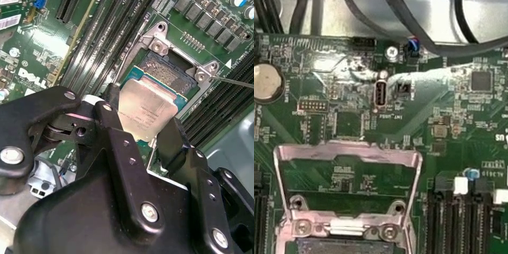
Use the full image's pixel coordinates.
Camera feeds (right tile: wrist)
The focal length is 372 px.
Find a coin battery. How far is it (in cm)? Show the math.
Pixel: (265, 82)
Edge pixels: (264, 63), (264, 103)
Size in the image = 103 - 63 = 40 px
Real size ~ 2.2 cm
Depth = focal length * real size / size in the image = 372 * 2.2 / 40 = 20.5 cm
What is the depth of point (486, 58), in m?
0.212
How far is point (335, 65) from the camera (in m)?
0.211
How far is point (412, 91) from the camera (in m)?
0.209
